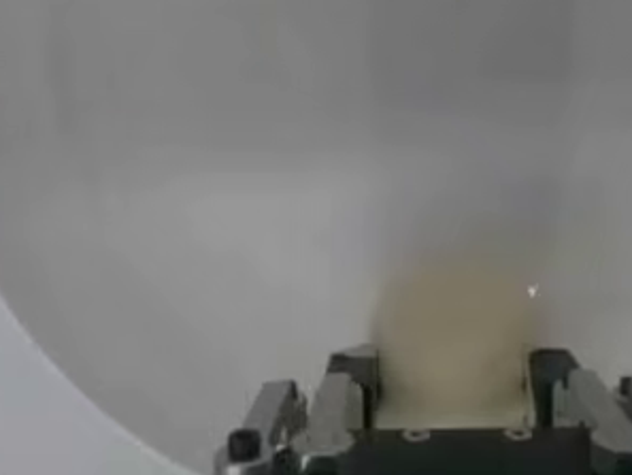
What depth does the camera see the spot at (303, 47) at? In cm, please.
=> 22.7 cm
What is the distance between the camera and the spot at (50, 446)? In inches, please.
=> 10.3 in
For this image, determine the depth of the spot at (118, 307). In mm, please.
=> 249 mm
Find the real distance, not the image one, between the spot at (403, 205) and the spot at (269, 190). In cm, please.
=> 4.5 cm
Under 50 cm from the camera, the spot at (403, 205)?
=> yes
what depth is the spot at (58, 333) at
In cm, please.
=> 25.2 cm
